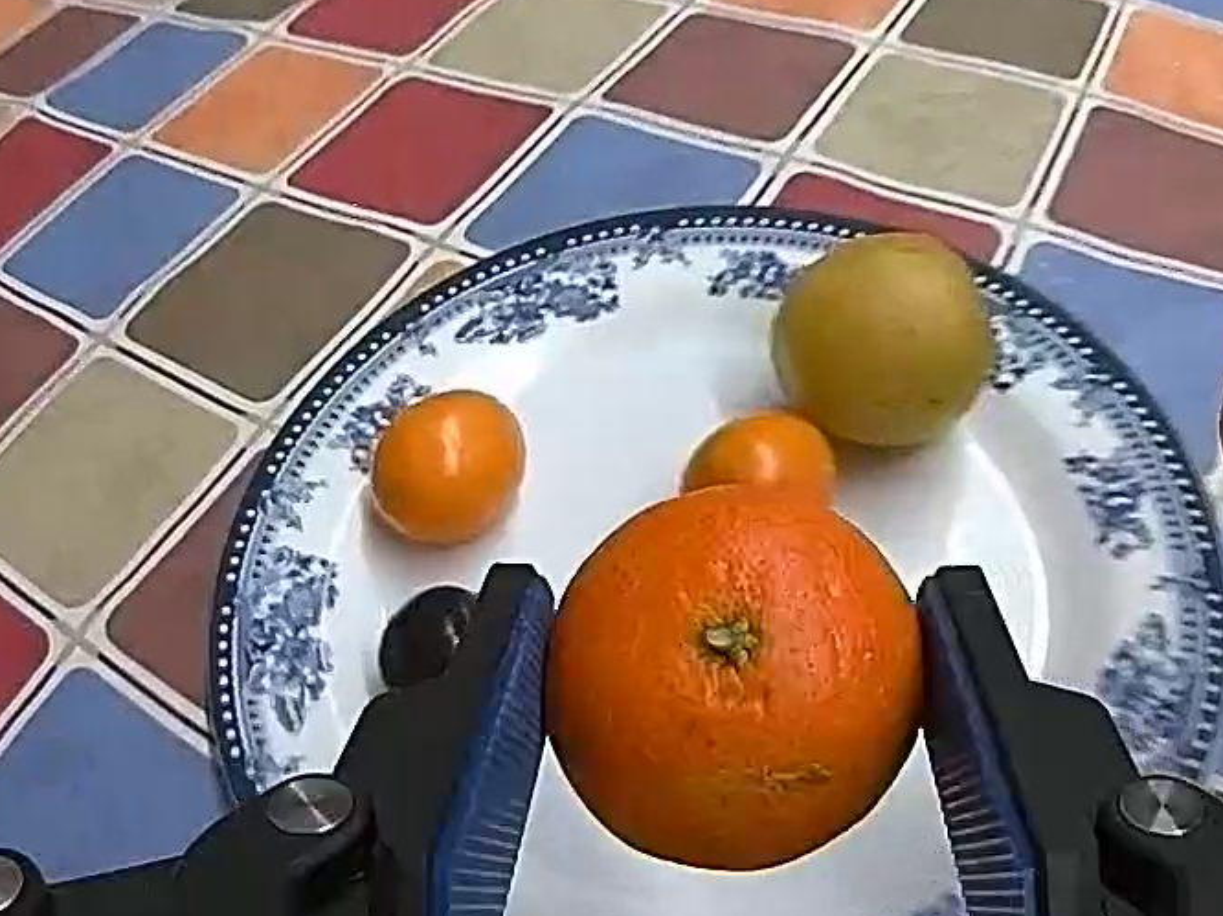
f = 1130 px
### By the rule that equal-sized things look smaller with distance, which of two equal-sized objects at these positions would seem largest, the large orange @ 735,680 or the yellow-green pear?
The large orange.

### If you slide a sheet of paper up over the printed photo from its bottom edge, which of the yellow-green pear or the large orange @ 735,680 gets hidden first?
The large orange.

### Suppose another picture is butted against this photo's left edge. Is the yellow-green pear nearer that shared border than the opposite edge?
No.

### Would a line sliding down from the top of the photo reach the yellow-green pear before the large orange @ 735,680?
Yes.

